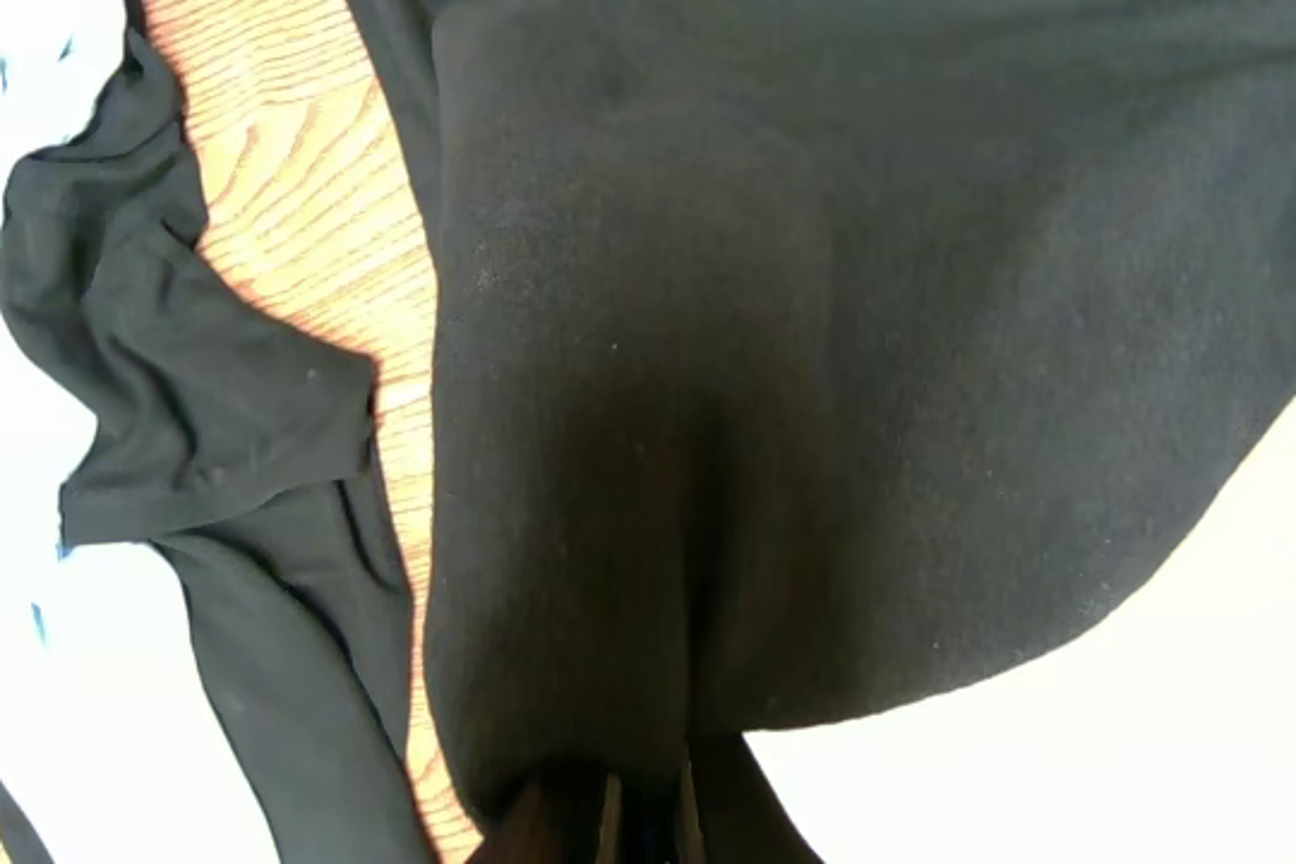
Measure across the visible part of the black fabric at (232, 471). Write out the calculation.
Real size ~ 28.3 cm
Opposite edges: (23, 162), (407, 729)
Size in pixels = sqrt((407 - 23)**2 + (729 - 162)**2) = 685 px
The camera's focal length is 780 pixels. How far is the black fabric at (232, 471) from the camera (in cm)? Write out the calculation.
Distance = focal length * real size / size in pixels = 780 * 28.3 / 685 = 32.2 cm
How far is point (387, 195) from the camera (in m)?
0.327
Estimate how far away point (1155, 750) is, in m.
0.321
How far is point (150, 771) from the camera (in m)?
0.368
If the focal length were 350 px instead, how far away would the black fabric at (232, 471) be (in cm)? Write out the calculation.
Distance = focal length * real size / size in pixels = 350 * 28.3 / 685 = 14.5 cm
